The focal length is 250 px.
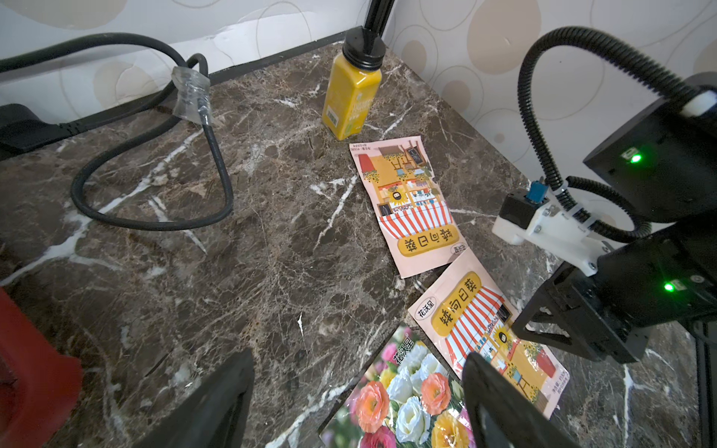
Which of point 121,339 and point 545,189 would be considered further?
point 545,189

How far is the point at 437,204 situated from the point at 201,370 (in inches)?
11.52

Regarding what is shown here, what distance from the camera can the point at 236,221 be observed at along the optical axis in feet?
0.810

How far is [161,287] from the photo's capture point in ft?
0.678

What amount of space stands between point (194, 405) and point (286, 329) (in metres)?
0.160

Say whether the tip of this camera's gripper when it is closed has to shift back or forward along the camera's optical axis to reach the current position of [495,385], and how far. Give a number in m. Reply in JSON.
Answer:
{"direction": "back", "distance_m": 0.020}

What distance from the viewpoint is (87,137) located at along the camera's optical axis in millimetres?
237

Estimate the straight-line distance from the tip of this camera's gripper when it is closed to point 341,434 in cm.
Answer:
15.0

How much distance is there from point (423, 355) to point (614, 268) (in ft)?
0.564

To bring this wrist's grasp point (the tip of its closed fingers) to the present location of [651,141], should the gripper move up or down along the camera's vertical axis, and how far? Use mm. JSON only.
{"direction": "up", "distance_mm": 98}

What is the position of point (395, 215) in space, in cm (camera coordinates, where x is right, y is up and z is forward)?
(4.7, 0.8, 30.5)

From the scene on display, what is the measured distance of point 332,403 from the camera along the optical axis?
20.9cm

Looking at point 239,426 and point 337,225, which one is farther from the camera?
point 337,225

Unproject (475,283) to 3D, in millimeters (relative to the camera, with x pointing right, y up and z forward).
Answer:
(140, -66, 295)

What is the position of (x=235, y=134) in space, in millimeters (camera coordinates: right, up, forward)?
(-137, 95, 287)

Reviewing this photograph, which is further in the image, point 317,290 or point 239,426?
point 317,290

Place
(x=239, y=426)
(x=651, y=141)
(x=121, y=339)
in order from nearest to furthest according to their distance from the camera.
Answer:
1. (x=239, y=426)
2. (x=651, y=141)
3. (x=121, y=339)

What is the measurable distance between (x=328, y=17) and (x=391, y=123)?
22.3 cm

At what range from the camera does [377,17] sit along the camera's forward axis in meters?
0.482

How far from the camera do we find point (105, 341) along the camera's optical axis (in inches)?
7.20

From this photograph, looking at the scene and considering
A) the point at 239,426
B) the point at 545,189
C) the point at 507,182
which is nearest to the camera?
the point at 239,426

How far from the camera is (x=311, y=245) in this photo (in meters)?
0.259

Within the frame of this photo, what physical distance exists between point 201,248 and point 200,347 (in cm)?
7.9

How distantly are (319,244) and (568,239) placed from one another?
0.777 ft

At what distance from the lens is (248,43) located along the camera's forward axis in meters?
0.357

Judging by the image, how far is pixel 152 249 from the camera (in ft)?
0.707

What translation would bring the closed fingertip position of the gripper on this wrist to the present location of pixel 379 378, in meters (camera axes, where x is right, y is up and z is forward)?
(0.021, -0.080, 0.130)
